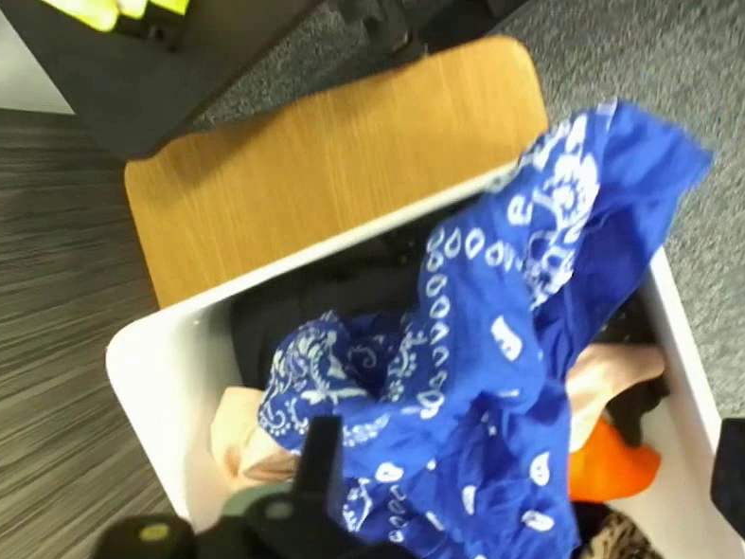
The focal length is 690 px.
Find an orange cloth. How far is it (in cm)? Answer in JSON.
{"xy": [613, 470], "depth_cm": 47.4}
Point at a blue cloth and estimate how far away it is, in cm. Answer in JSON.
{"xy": [437, 377], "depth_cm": 27.0}
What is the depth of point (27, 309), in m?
0.610
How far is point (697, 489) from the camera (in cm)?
41.8
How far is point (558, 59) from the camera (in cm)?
106.8
